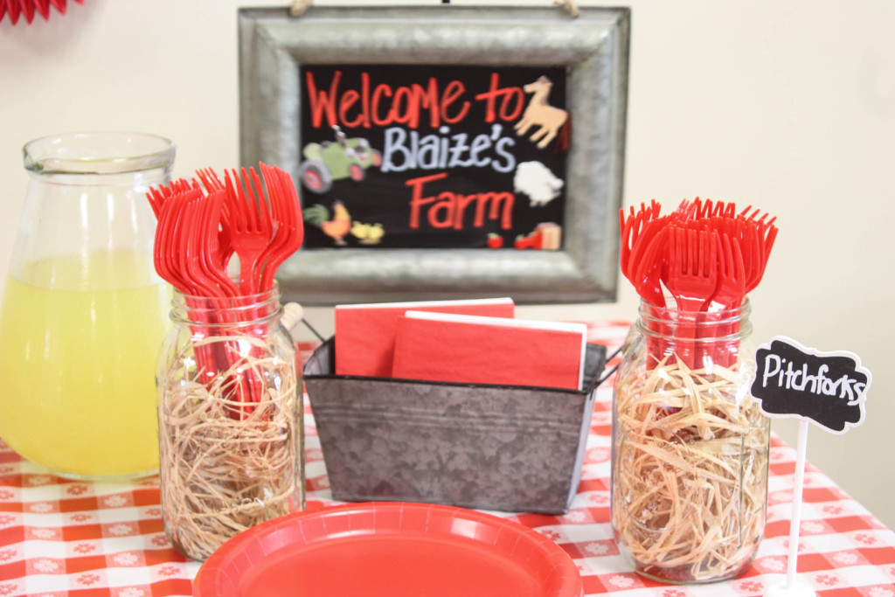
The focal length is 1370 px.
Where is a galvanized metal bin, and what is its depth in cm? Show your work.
Pixel: (452, 438)
Edges: (318, 426), (584, 448)
Size in pixels = √((584 - 318)² + (448 - 426)²) = 267 px
Physical size ≈ 18.1 cm
Depth = focal length × physical size / size in pixels = 1370 × 18.1 / 267 = 92.9 cm
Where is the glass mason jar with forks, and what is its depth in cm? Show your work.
Pixel: (689, 446)
Edges: (689, 311), (689, 580)
Size in pixels = 580 - 311 = 269 px
Physical size ≈ 16.5 cm
Depth = focal length × physical size / size in pixels = 1370 × 16.5 / 269 = 84.0 cm
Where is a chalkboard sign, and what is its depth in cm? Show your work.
Pixel: (433, 156)
Edges: (301, 150), (564, 158)
Size in pixels = √((564 - 301)² + (158 - 150)²) = 263 px
Physical size ≈ 23.0 cm
Depth = focal length × physical size / size in pixels = 1370 × 23.0 / 263 = 119.8 cm
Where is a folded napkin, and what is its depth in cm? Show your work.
Pixel: (489, 350)
Edges: (395, 344), (583, 356)
Size in pixels = √((583 - 395)² + (356 - 344)²) = 188 px
Physical size ≈ 12.9 cm
Depth = focal length × physical size / size in pixels = 1370 × 12.9 / 188 = 94.0 cm
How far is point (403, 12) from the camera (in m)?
1.172
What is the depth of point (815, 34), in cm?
121.3
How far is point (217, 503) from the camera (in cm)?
87.4
